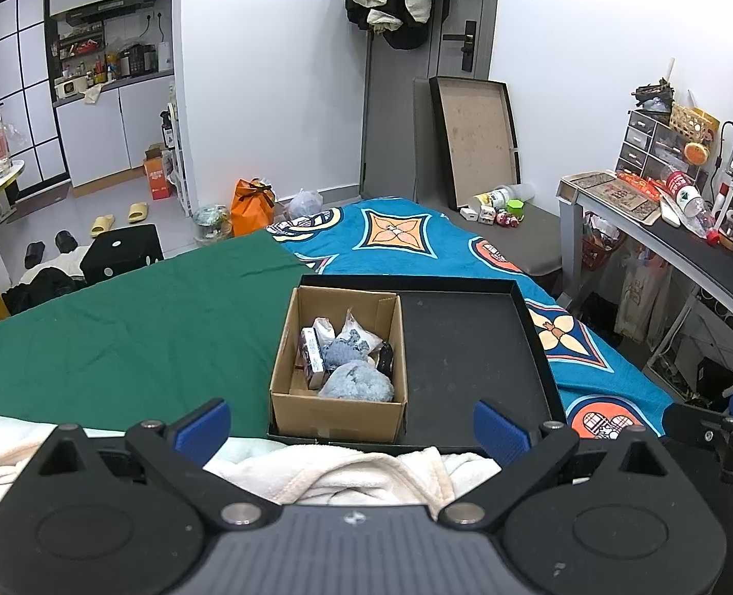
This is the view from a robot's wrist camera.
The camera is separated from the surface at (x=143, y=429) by 8.2 cm.
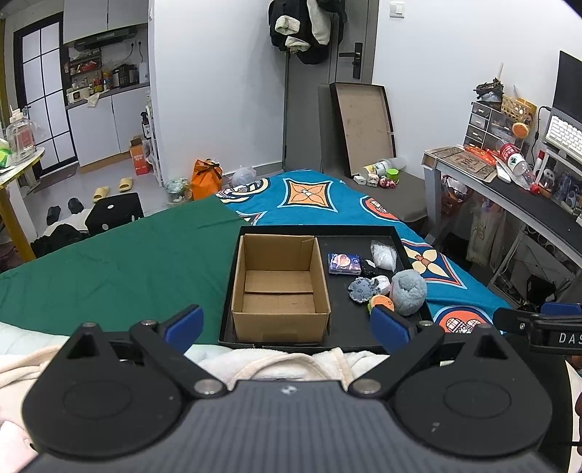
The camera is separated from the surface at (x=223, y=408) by 5.1 cm.
